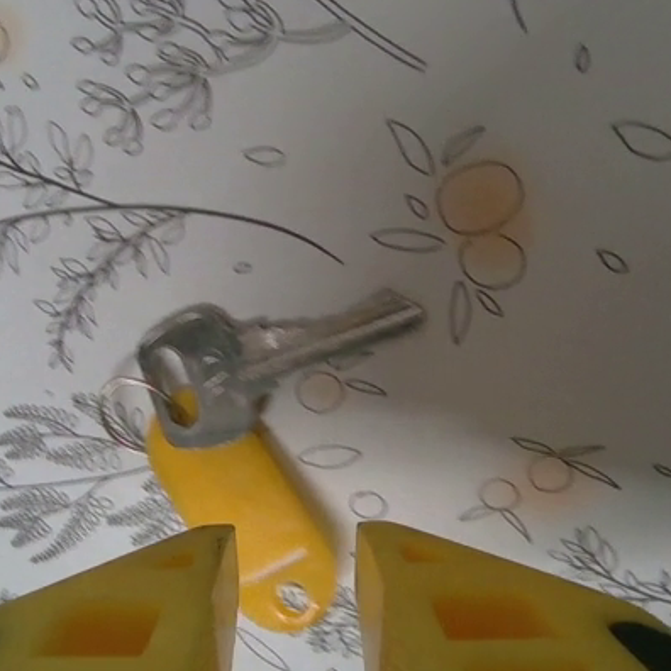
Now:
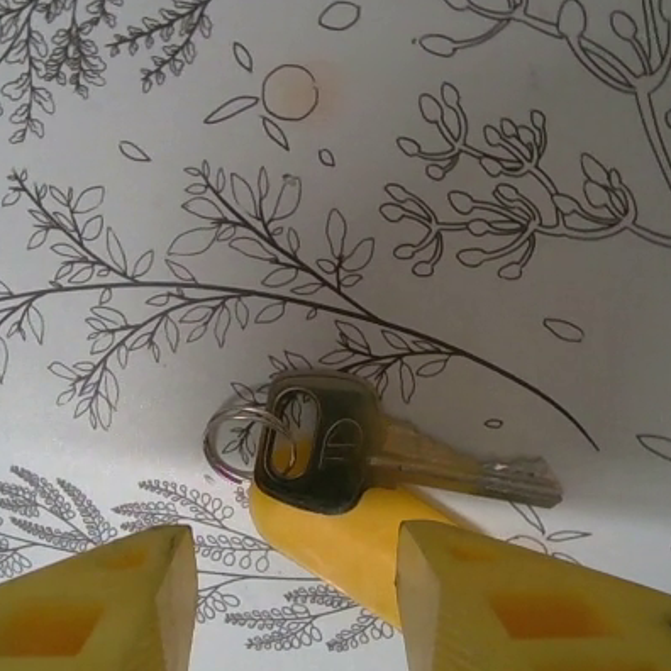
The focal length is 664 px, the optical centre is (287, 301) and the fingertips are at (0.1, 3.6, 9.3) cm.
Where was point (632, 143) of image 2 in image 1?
out of view
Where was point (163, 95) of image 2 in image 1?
out of view
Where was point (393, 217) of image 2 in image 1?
[93, 110]
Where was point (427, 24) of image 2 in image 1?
out of view
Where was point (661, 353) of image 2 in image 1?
[358, 145]
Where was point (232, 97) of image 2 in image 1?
out of view
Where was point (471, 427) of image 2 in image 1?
[227, 278]
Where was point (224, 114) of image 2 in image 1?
out of view
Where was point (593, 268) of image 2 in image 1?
[266, 89]
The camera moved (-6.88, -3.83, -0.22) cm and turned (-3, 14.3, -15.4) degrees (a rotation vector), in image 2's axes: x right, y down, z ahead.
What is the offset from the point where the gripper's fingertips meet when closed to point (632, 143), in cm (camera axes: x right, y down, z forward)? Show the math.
Same point in image 1: out of view, so can't triangulate
Depth by eye ≈ 10.1 cm
Right of the camera = (x − centre x) × depth / focal length = (632 − 287) × 10.1 / 664 = 5.2 cm
Down from the camera = (y − centre y) × depth / focal length = (143 − 301) × 10.1 / 664 = -2.4 cm
From the fingertips = (right, down, depth) − fingertips = (5.2, -2.4, 10.1) − (0.1, 3.6, 9.3) = (5.1, -6.0, 0.8) cm
Would closing now pinch that exact spot? no
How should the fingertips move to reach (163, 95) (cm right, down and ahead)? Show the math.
Same point in image 1: out of view, so can't triangulate
Depth by eye ≈ 10.8 cm
Right of the camera = (x − centre x) × depth / focal length = (163 − 287) × 10.8 / 664 = -2.0 cm
Down from the camera = (y − centre y) × depth / focal length = (95 − 301) × 10.8 / 664 = -3.4 cm
From the fingertips = (right, down, depth) − fingertips = (-2.0, -3.4, 10.8) − (0.1, 3.6, 9.3) = (-2.1, -7.0, 1.5) cm
Would closing now pinch that exact spot? no
